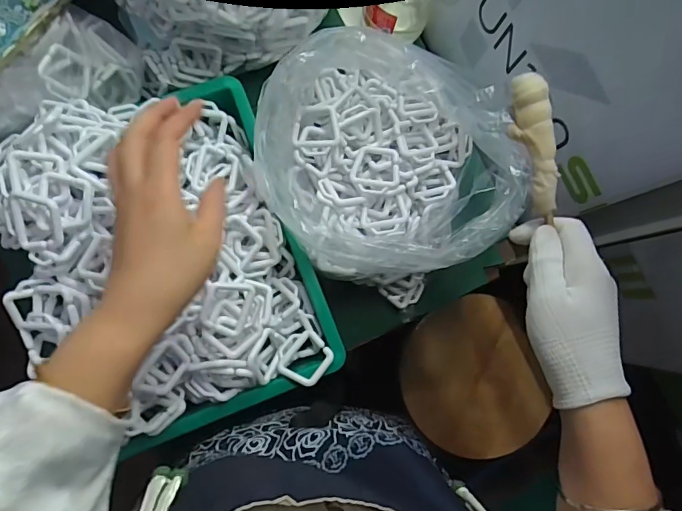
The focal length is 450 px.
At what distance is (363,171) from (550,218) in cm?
23.2

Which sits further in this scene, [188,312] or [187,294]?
[188,312]

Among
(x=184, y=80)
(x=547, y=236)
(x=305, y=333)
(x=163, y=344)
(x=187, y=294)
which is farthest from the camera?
(x=184, y=80)

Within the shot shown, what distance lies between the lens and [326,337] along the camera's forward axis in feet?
1.59

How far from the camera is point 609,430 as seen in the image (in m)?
0.30

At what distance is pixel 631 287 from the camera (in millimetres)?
457

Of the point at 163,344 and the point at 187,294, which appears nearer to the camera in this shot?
the point at 187,294

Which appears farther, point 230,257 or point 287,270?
point 287,270

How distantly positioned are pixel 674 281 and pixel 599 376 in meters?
0.28

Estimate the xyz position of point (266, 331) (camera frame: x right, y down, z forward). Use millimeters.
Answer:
(-76, 78, 465)

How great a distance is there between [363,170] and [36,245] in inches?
13.08

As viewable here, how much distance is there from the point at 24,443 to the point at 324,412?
0.25m

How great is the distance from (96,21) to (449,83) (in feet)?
1.32

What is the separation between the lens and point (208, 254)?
312 millimetres

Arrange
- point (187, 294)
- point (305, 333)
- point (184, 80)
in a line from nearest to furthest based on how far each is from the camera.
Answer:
point (187, 294)
point (305, 333)
point (184, 80)

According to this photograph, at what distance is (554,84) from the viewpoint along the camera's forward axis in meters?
0.44

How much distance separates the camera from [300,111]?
1.589ft

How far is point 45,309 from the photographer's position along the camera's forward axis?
0.43 metres

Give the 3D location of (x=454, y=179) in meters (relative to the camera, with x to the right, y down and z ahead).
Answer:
(0.131, -0.088, 0.524)

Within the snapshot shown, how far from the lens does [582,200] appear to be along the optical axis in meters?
0.47

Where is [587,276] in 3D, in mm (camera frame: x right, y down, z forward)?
(172, 15, 317)

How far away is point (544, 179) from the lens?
1.079 feet

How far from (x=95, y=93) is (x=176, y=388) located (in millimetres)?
335
